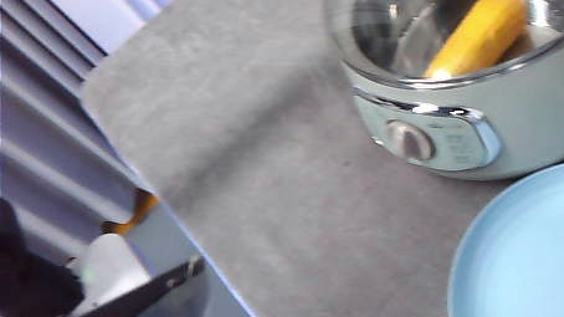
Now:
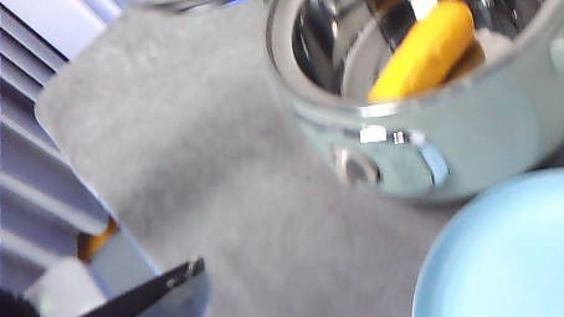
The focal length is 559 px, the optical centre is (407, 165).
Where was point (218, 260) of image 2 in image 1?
[257, 235]
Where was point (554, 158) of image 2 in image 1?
out of view
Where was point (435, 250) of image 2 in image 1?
[473, 229]
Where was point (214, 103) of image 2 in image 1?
[257, 90]
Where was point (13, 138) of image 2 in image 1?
[47, 128]
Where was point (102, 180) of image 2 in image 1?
[146, 159]
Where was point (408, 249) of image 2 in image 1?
[445, 230]
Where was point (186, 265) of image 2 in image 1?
on the gripper
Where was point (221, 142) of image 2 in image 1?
[263, 126]
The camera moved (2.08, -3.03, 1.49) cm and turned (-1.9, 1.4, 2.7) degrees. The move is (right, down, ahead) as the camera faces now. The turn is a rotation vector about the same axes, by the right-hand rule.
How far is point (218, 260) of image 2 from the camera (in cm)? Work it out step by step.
Match in image 1: (257, 235)
Lens distortion: small
With the camera's turn undone = (257, 235) rotated by (1.9, -1.4, -2.7) degrees = (246, 224)
Disparity in y = 224 - 260 = -36 px
Pixels from centre = 224 - 165 = 59 px
Depth = (focal length * move down - pixels from centre * move ahead) / disparity = (559 * (-3.03) - 59 * 1.49) / (-36) = (-1693.77 - 87.91) / (-36) = -1781.68 / (-36) = 49.5 cm
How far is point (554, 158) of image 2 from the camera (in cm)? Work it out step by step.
Match in image 1: out of view, so can't triangulate
Depth by eye ≈ 44.1 cm
